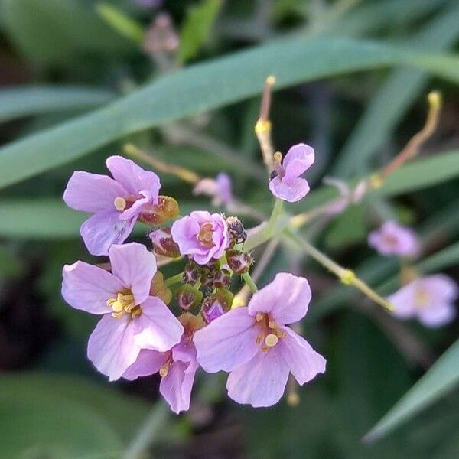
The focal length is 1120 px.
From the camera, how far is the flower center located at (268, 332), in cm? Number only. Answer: 14.4
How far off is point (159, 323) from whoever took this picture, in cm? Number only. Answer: 14.1
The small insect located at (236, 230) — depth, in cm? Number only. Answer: 14.5
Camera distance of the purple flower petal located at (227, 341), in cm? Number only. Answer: 14.0
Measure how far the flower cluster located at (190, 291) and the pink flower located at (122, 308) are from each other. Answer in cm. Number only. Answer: 0.9
